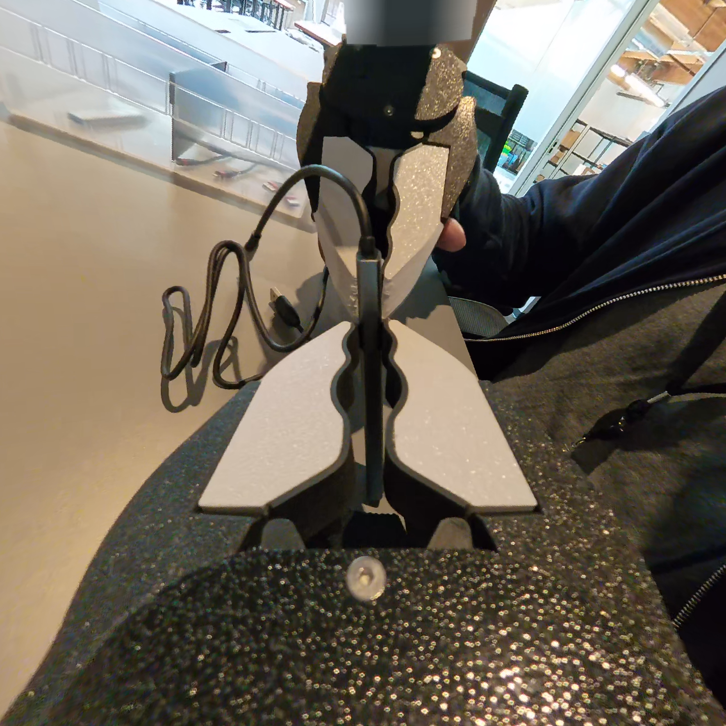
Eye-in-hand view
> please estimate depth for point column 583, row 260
12.9 inches
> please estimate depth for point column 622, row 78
148.8 inches
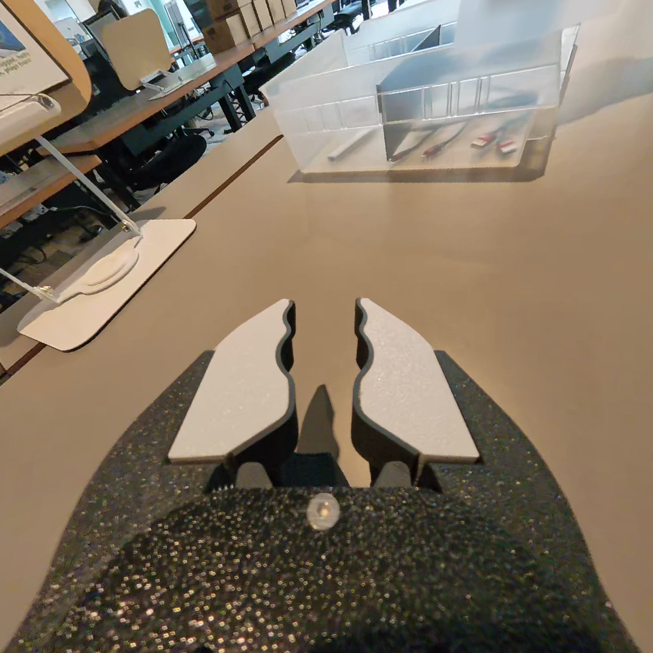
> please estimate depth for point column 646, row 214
7.7 inches
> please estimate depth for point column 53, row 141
61.1 inches
